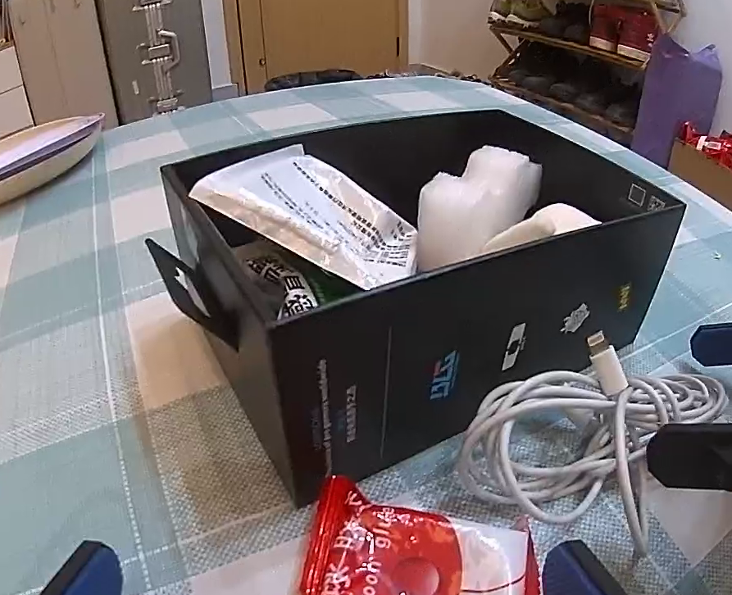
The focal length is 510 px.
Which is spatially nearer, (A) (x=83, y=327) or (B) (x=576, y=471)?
(B) (x=576, y=471)

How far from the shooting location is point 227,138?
43.3 cm

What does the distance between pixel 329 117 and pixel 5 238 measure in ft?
1.022

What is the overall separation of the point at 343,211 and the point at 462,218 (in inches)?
1.74

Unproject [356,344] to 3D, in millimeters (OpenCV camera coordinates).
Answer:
(-2, 11, 118)

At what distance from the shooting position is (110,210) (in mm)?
323

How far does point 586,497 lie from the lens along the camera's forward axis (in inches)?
5.67

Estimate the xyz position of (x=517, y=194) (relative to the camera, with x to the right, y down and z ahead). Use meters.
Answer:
(0.067, -0.047, 0.214)

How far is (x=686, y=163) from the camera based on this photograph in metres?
1.075

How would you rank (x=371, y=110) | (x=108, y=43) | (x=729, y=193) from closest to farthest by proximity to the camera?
(x=371, y=110) → (x=729, y=193) → (x=108, y=43)

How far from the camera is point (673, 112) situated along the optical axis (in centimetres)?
112.0

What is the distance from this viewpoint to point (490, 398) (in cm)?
14.8

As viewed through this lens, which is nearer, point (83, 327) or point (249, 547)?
point (249, 547)

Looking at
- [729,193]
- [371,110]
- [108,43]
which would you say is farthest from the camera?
[108,43]

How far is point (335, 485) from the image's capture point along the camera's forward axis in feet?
0.445

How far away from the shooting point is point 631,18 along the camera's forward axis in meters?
1.145

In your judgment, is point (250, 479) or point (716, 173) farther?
point (716, 173)

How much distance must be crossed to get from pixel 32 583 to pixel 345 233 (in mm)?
164

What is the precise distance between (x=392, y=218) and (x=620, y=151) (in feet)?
1.258

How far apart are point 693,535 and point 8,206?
1.654 ft

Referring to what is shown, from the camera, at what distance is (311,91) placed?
572 millimetres

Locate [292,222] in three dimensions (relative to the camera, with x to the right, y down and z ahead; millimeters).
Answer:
(-23, -24, 158)

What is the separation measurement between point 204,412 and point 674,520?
177 mm
